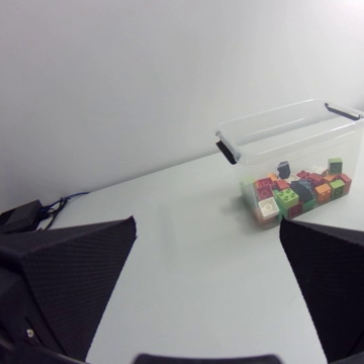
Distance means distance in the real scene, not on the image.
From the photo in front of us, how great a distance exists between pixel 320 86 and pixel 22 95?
107.3 centimetres

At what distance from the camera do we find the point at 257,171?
1.116ft

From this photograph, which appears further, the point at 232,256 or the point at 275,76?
the point at 275,76

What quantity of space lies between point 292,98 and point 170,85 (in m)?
0.438

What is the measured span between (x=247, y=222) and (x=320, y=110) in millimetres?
319

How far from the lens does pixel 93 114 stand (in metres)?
0.671

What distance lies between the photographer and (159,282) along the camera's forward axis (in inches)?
15.18

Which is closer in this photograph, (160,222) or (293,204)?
(293,204)

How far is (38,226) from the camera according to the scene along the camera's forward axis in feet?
2.205

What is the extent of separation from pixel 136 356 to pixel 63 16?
0.848m

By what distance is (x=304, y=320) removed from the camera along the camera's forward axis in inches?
9.59

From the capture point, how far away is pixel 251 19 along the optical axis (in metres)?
0.568

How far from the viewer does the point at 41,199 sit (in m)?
0.790

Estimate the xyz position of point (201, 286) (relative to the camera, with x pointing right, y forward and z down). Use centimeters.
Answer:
(2.9, 35.5, 17.6)

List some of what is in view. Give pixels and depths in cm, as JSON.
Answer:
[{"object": "bricks", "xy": [299, 189], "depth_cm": 37.8}, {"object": "container", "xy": [291, 128], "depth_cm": 47.5}]

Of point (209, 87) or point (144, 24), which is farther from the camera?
point (209, 87)

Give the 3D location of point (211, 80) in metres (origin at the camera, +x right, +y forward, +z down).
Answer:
(0.089, 0.662, -0.317)

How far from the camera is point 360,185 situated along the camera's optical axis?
41.0cm
